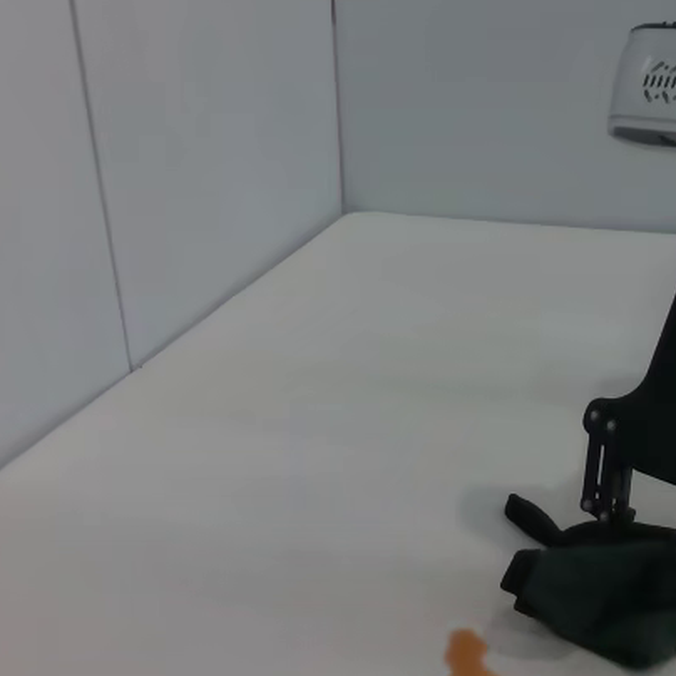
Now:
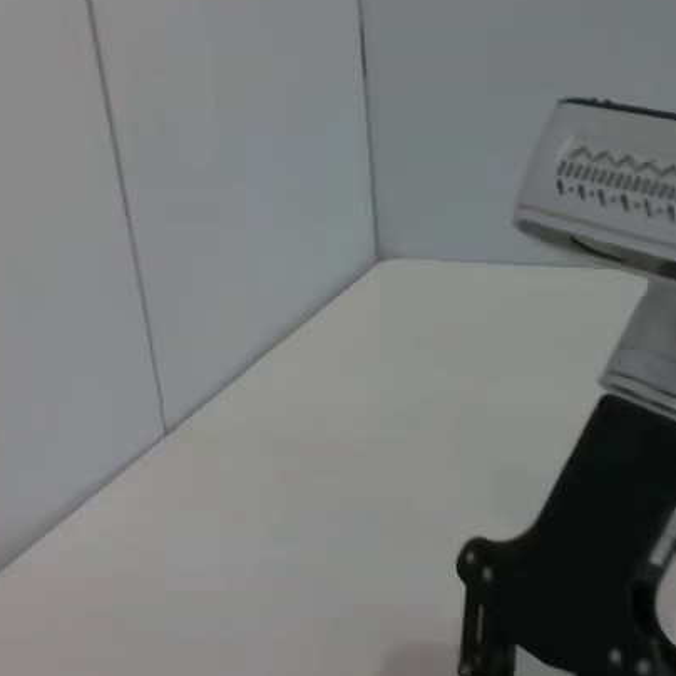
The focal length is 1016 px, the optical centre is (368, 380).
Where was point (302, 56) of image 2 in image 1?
[272, 2]
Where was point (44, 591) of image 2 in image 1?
[12, 515]
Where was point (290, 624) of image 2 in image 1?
[252, 548]
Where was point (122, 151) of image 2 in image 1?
[93, 88]
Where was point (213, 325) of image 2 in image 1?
[180, 267]
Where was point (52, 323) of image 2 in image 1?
[22, 256]
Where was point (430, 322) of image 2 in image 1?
[395, 272]
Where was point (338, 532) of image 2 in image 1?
[300, 465]
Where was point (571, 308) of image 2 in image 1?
[532, 262]
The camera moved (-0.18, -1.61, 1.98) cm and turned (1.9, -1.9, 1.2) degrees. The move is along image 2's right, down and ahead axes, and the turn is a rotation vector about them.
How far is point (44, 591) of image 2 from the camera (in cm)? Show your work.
Same point in image 1: (12, 515)
Lens distortion: small
Corrected for the turn = (12, 515) rotated by (-1.9, 1.9, -1.2) degrees = (51, 555)
Shift in y = 555 - 591 = -36 px
Pixels from centre = 555 - 380 = 175 px
Depth = (focal length * move down - pixels from centre * move ahead) / shift = (1016 * (-1.61) - 175 * 1.98) / (-36) = (-1635.76 - 346.5) / (-36) = -1982.26 / (-36) = 55.1 cm
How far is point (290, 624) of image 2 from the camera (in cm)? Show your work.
Same point in image 1: (252, 548)
Lens distortion: small
Corrected for the turn = (252, 548) rotated by (-1.9, 1.9, -1.2) degrees = (289, 584)
Shift in y = 584 - 624 = -40 px
Pixels from centre = 584 - 380 = 204 px
Depth = (focal length * move down - pixels from centre * move ahead) / shift = (1016 * (-1.61) - 204 * 1.98) / (-40) = (-1635.76 - 403.92) / (-40) = -2039.68 / (-40) = 51.0 cm
